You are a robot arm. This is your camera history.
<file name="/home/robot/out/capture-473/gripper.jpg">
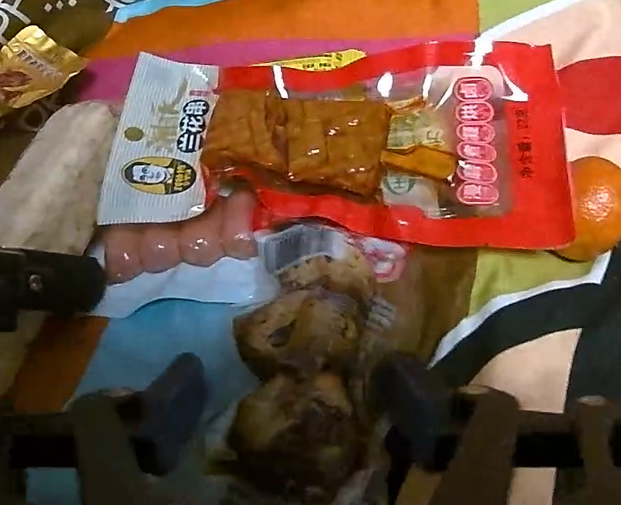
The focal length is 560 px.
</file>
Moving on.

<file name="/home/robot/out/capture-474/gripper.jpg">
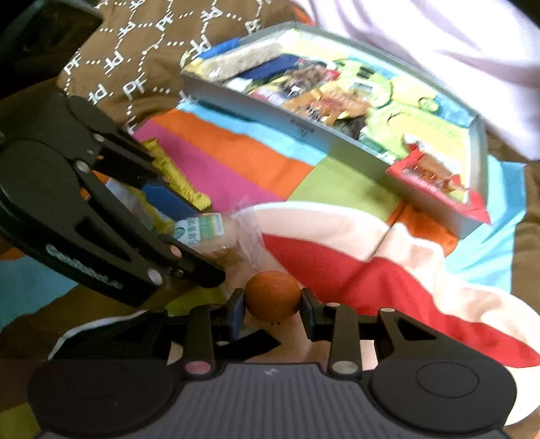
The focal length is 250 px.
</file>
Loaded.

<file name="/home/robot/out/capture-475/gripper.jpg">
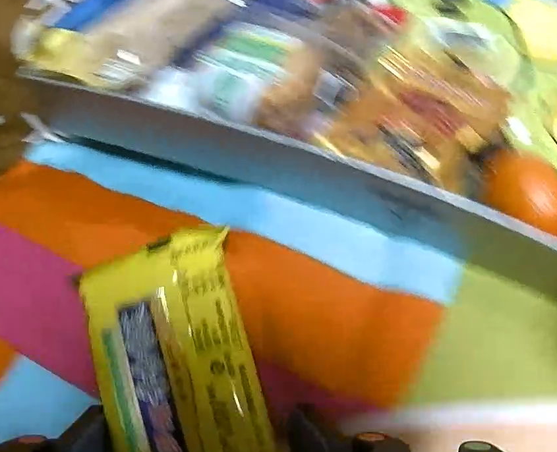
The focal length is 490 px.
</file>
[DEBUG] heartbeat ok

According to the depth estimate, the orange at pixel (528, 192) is 0.160m from the camera.
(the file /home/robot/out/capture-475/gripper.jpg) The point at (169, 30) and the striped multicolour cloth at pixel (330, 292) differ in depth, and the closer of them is the striped multicolour cloth at pixel (330, 292).
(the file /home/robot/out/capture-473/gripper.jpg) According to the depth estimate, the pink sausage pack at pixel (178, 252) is 0.190m from the camera.
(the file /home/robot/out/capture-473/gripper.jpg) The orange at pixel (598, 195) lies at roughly 0.163m from the camera.
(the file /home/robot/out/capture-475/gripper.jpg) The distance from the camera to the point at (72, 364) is 0.155m.
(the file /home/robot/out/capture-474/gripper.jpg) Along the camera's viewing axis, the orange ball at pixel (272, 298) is 0.133m out.
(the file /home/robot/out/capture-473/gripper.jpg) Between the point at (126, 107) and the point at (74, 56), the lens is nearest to the point at (126, 107).
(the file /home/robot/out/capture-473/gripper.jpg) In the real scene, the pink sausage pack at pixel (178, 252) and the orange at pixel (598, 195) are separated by 0.144m, point to point.
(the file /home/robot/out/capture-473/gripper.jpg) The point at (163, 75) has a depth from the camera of 0.208m.
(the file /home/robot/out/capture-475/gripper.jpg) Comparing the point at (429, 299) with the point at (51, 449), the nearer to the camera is the point at (51, 449).
